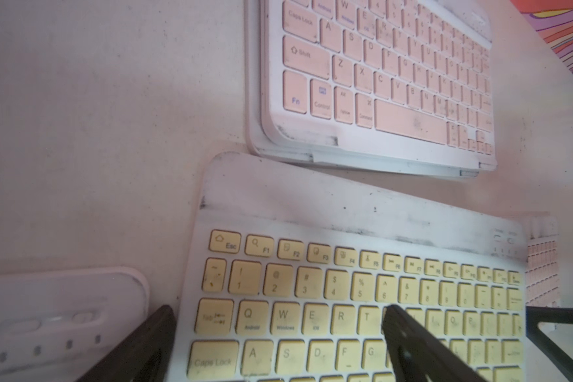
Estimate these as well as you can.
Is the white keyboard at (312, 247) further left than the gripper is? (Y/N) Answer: N.
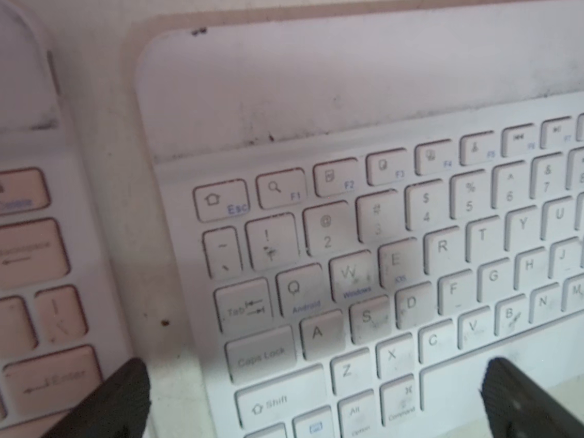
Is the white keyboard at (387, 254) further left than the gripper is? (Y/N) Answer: N.
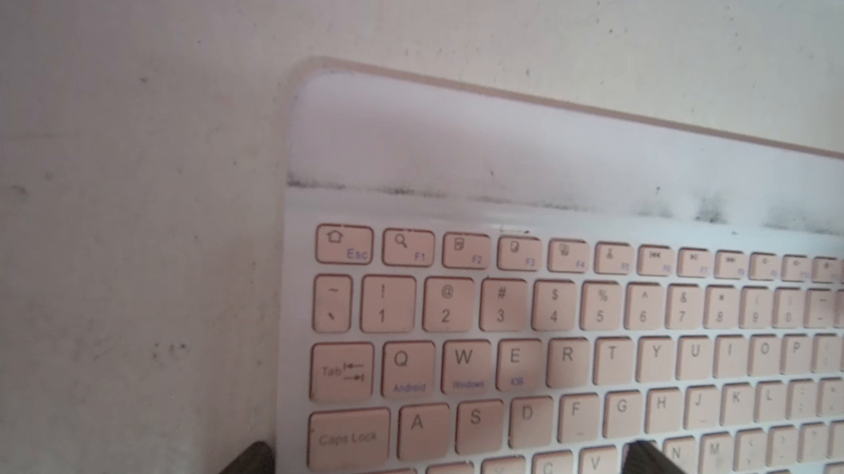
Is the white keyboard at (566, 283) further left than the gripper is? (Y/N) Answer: N.
